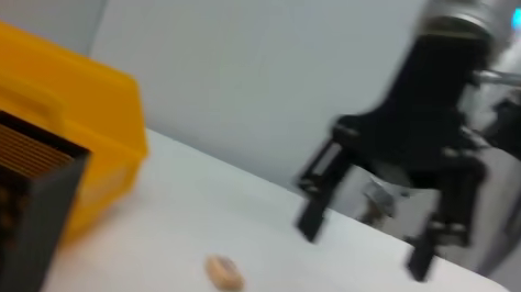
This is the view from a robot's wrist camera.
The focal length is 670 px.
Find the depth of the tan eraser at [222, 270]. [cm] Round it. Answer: Its depth is about 54 centimeters.
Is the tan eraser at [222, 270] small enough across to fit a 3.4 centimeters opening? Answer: Yes.
